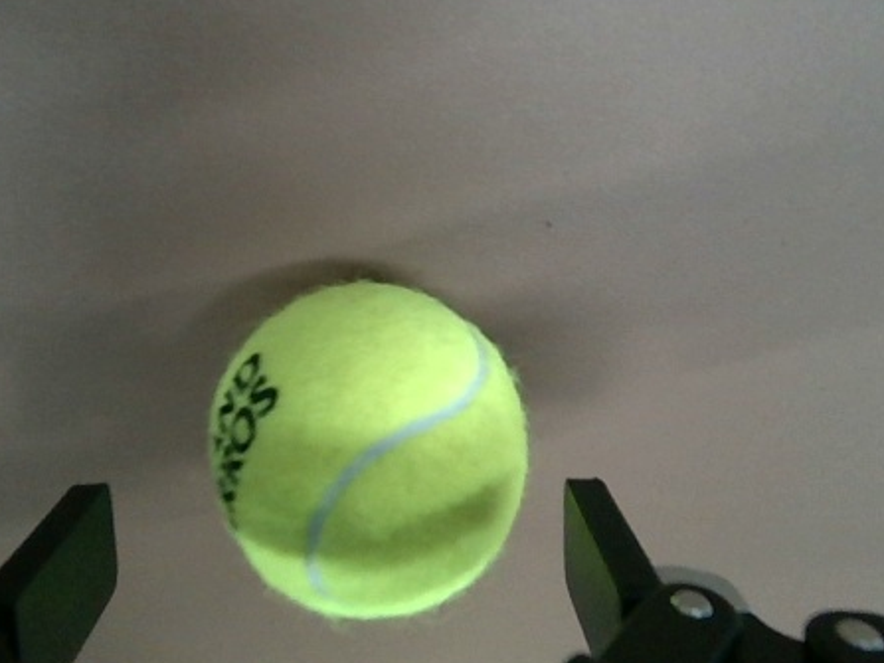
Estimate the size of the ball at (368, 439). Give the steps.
True span ≈ 6.2 cm
Endpoints: (368, 282), (368, 618)
Span in pixels = 618 - 282 = 336 px
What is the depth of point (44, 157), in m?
0.161
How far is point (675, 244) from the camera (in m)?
0.182
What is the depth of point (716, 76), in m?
0.166
